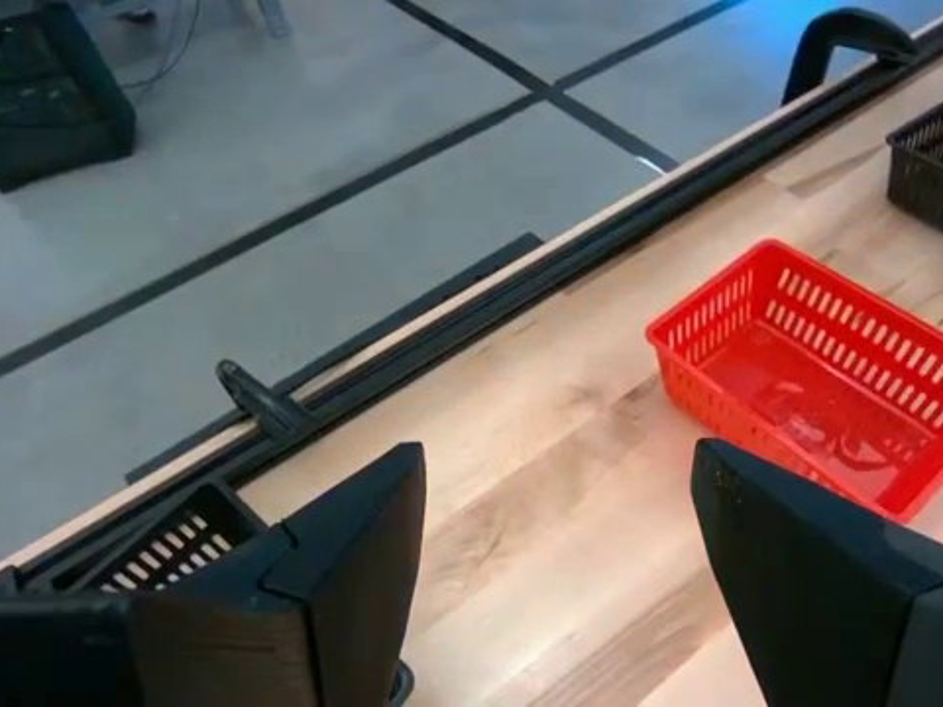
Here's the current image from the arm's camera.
> Lateral offset direction of the red basket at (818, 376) relative to the TCP: left or right?
Should be right.
> How far forward must the end effector still travel before its fingertips come level with the red basket? [m]
Around 0.262 meters to go.
